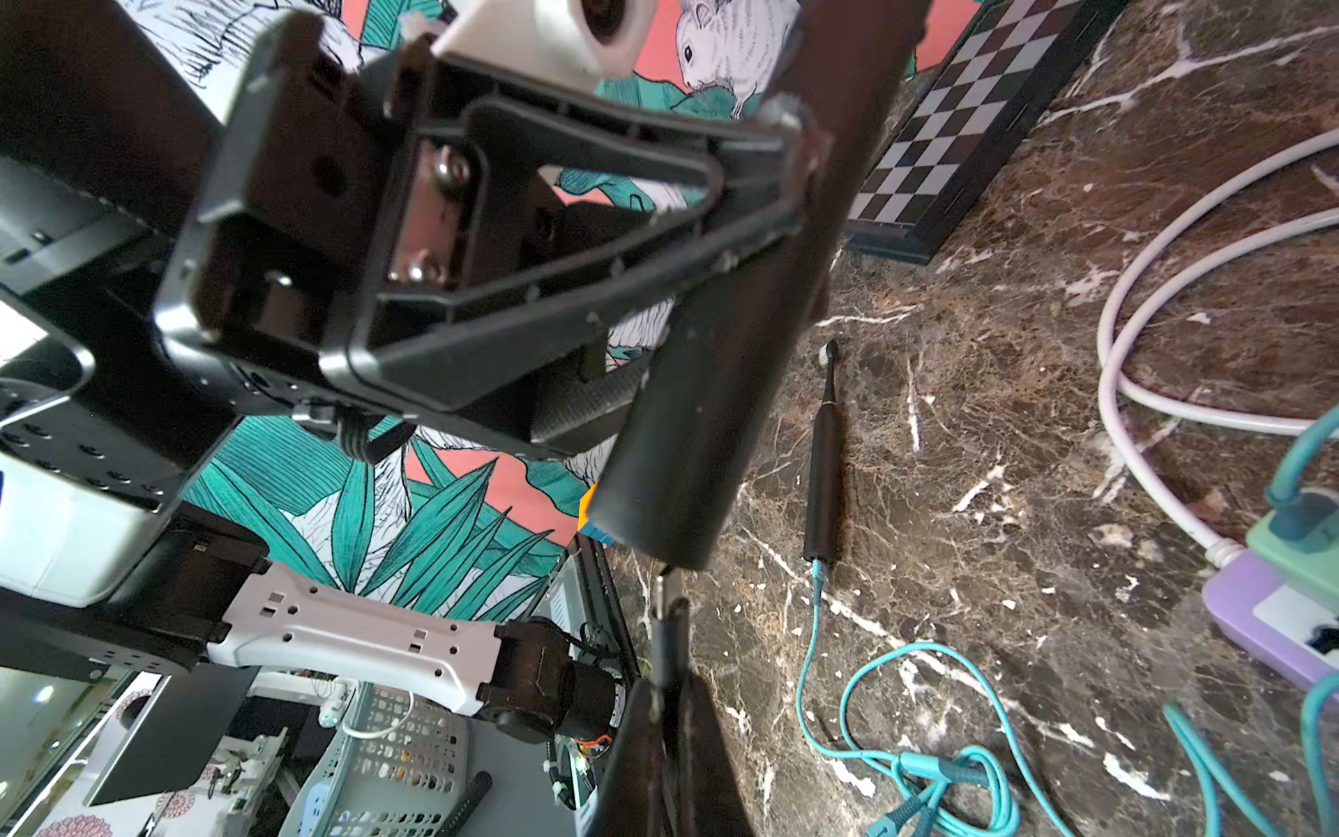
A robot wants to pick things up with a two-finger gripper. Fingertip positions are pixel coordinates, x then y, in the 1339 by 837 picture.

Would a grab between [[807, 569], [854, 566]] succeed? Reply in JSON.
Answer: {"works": false, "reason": "off_balance"}

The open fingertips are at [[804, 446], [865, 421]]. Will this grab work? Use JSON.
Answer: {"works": true}

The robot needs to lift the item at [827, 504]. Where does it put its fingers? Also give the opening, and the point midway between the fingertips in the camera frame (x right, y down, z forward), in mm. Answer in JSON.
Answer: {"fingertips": [[800, 474], [868, 452]], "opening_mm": 66, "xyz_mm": [145, 27, 402]}

